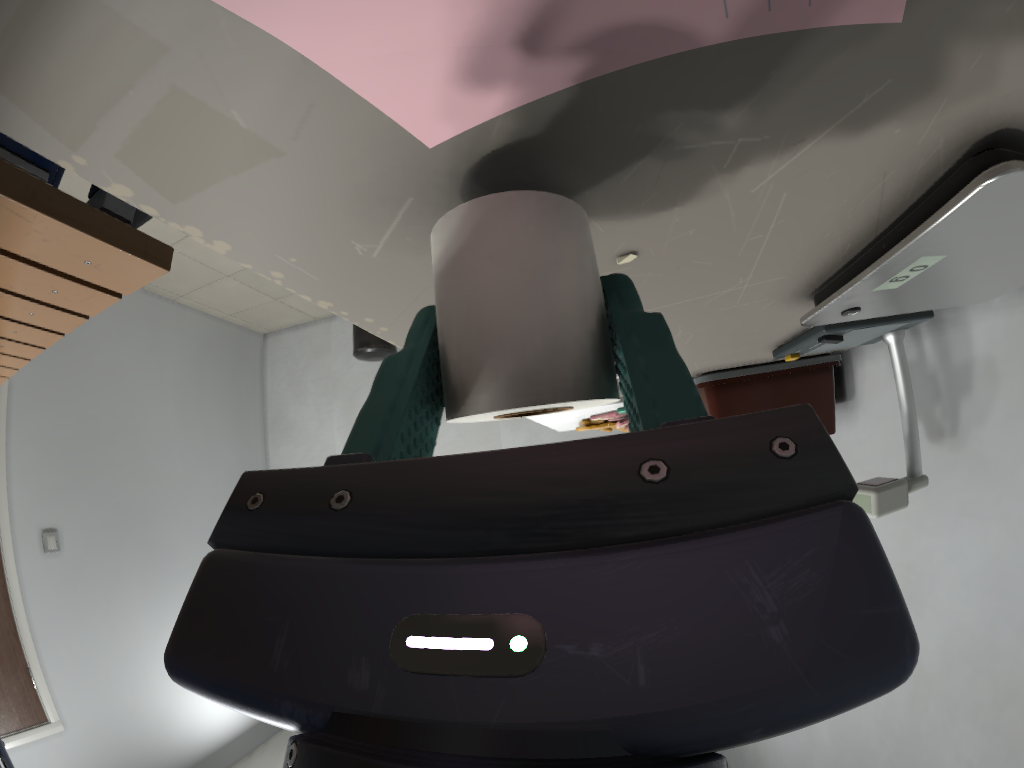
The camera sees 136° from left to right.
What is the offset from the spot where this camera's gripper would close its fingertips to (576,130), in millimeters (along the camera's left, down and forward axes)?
(-15, -52, -36)

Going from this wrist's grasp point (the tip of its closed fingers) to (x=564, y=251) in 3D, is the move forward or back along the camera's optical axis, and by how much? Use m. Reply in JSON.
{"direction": "back", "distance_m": 0.035}

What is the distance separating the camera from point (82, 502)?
3.795 feet

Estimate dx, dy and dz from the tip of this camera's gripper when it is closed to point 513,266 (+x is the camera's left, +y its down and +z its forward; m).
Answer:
(0.004, -0.006, -0.039)

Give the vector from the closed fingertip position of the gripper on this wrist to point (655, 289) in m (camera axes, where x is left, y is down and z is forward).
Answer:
(-0.088, -0.036, 0.112)

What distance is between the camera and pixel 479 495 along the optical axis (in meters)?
0.06

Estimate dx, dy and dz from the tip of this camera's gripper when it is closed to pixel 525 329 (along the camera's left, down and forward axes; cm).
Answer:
(0.1, 1.1, -4.1)

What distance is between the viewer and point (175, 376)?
72.90 inches

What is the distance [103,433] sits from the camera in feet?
4.41

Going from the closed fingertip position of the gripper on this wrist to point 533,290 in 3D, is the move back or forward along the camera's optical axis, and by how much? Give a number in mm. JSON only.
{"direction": "back", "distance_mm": 40}

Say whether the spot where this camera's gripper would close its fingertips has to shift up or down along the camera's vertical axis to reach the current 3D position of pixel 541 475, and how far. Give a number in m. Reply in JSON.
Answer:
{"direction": "down", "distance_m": 0.039}

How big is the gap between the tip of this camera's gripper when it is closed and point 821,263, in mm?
222

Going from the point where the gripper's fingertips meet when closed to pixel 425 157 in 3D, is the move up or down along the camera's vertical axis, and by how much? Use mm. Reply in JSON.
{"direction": "up", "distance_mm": 46}

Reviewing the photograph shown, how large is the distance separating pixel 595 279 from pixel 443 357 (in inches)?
1.98

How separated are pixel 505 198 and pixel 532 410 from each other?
6.1 cm

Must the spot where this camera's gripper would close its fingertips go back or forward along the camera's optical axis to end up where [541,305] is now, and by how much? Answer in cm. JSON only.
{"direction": "back", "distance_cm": 4.0}

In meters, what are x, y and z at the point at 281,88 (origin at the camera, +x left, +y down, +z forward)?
(0.058, -0.074, 0.079)

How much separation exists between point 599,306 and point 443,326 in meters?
0.05

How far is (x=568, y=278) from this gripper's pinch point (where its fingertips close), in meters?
0.04

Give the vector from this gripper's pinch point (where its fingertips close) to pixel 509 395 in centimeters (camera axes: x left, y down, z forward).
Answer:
(0.5, 2.8, -4.3)
